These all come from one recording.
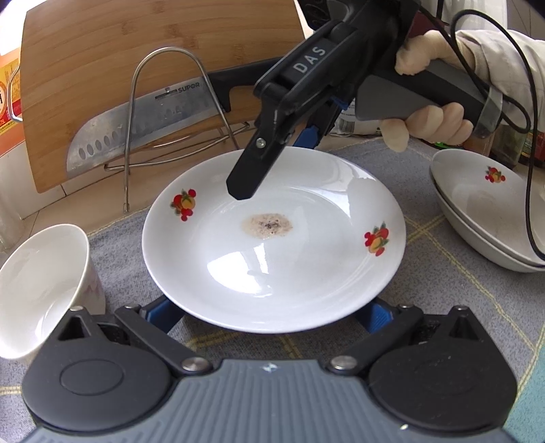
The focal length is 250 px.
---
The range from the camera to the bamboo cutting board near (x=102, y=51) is 6.7 inches.
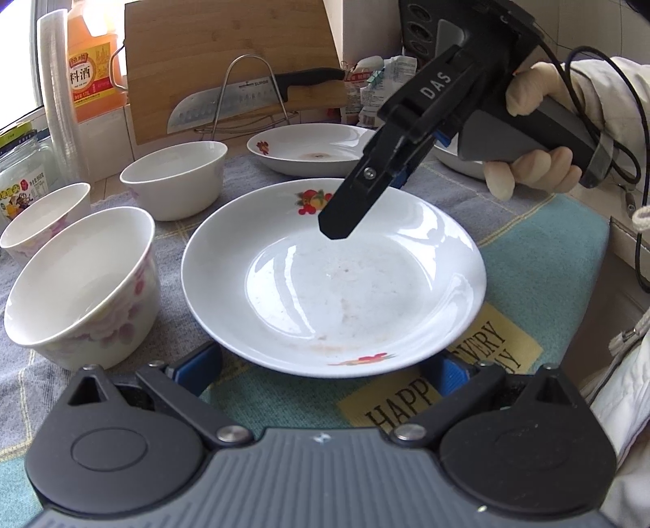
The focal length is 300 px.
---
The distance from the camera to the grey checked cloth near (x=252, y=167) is 13.8 inches.
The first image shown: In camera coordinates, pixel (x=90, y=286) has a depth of 4.5 inches.
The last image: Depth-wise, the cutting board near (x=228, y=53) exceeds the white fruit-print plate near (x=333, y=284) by 6.3 inches.
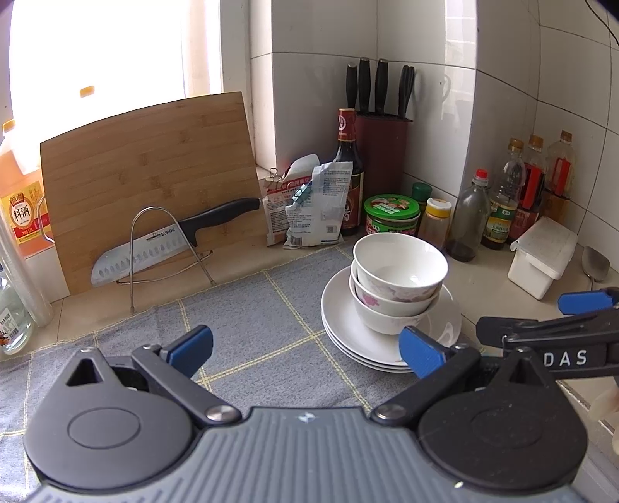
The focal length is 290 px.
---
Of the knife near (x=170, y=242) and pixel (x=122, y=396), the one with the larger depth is the knife near (x=170, y=242).
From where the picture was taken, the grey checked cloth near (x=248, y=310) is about 14.3 inches away.
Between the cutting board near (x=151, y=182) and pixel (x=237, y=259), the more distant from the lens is pixel (x=237, y=259).
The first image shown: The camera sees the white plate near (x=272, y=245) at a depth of 7.0 inches.
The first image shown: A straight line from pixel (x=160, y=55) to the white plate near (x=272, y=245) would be 8.8 inches long.
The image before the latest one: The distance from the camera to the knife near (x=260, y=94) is 15.0 inches.
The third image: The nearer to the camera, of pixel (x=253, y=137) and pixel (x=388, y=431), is pixel (x=388, y=431).
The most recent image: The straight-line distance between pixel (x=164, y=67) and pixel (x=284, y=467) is 24.7 inches.
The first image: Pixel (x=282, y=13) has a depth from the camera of 9.2 inches.
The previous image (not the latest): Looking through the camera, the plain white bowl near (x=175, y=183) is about 8.5 inches away.
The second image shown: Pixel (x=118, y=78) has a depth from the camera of 12.4 inches.
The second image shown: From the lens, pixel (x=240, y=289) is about 6.9 inches away.
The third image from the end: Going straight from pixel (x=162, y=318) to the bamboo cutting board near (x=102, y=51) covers 10.5 inches.
